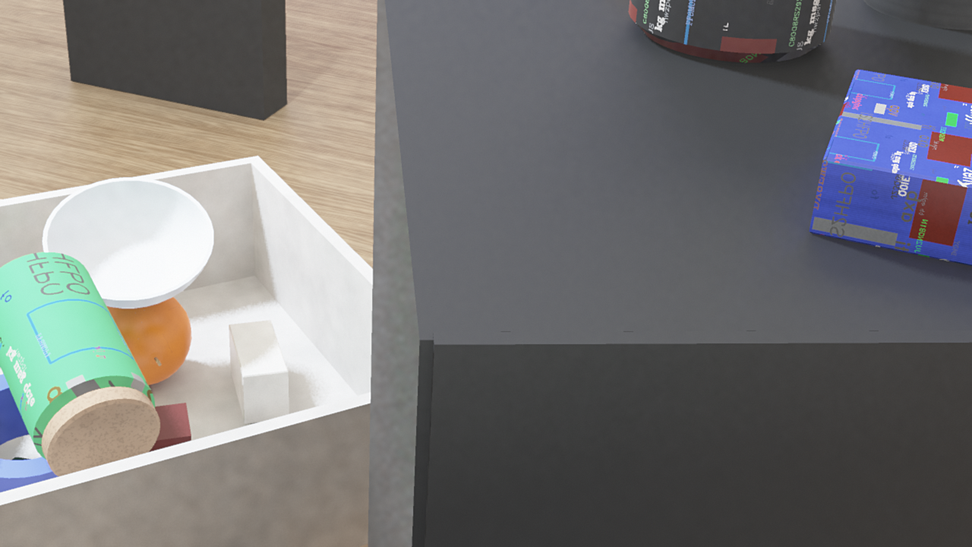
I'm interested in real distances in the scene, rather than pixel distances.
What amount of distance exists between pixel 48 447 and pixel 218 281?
43.2 cm

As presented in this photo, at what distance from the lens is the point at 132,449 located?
0.847m

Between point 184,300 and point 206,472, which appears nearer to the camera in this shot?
point 206,472

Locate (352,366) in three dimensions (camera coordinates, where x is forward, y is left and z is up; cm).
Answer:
(107.8, 10.9, -7.6)

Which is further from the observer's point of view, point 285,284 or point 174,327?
point 285,284

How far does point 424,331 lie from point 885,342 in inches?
4.67

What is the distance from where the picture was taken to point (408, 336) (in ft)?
1.247

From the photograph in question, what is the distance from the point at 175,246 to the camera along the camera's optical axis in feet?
3.524

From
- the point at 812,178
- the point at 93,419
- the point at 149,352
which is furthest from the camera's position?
the point at 149,352

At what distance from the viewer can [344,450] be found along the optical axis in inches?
34.52

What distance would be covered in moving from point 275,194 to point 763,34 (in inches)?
27.73

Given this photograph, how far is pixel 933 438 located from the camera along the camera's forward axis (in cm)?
35.6

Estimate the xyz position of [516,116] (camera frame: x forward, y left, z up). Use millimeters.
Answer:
(461, -11, 55)

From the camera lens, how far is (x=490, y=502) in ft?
1.153

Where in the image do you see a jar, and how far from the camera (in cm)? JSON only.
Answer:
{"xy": [71, 366], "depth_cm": 82.4}

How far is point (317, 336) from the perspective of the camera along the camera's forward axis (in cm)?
113.4

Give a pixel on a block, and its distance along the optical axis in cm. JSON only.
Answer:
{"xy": [258, 371], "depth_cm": 102.3}

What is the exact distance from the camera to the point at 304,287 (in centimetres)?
113.7

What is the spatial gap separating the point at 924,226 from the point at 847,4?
0.827 feet
